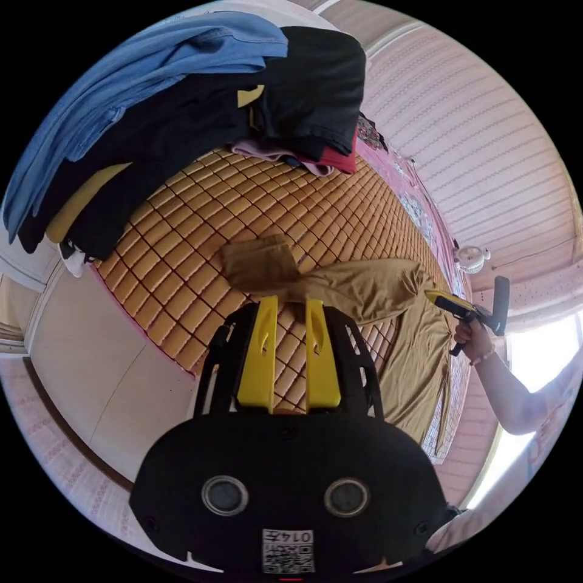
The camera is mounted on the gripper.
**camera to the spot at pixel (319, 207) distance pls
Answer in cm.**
40.5 cm.

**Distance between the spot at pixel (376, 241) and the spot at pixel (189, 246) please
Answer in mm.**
The distance is about 509 mm.

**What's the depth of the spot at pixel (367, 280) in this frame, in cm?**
Maybe 42.6 cm.

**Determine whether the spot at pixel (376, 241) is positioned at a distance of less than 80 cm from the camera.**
yes

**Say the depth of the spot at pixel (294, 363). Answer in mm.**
That's 297 mm.

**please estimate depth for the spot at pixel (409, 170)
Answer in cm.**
Looks like 108.6 cm.

